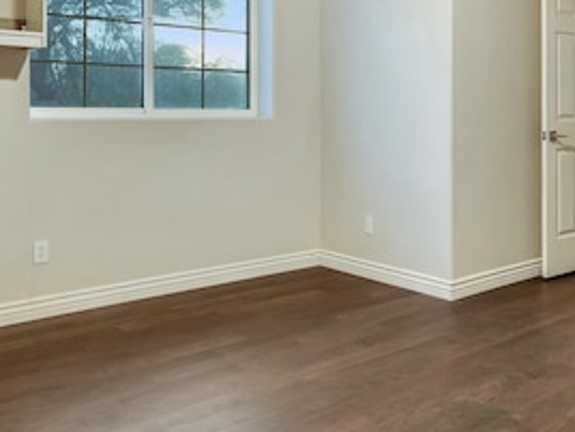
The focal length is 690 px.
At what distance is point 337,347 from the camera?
3.29 m

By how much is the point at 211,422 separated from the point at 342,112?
2.60 metres

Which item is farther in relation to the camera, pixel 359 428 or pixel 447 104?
pixel 447 104

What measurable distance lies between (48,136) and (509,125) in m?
2.64

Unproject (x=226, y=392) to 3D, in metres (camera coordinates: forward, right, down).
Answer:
(2.86, -0.21, 0.68)

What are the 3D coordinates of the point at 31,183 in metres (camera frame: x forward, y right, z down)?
(3.92, -1.29, -0.18)

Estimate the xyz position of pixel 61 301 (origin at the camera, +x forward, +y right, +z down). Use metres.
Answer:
(4.07, -1.17, 0.44)

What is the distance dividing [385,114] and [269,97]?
81 centimetres

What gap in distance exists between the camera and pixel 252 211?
465 cm

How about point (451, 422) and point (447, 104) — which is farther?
point (447, 104)

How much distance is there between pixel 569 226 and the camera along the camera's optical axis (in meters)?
4.41

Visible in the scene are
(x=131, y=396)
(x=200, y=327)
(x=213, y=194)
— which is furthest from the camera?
(x=213, y=194)

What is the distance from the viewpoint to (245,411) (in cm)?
267

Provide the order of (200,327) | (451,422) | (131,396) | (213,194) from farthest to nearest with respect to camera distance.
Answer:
(213,194) > (200,327) > (131,396) > (451,422)

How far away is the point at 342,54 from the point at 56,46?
1.72 m

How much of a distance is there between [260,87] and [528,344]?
2490mm

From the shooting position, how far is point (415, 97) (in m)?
4.12

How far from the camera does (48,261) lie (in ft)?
13.2

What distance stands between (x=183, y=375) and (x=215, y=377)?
0.15 m

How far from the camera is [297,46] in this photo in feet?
15.4

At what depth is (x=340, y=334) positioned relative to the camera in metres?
3.48

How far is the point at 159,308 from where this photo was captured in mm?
4132

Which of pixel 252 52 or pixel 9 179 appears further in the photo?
pixel 252 52
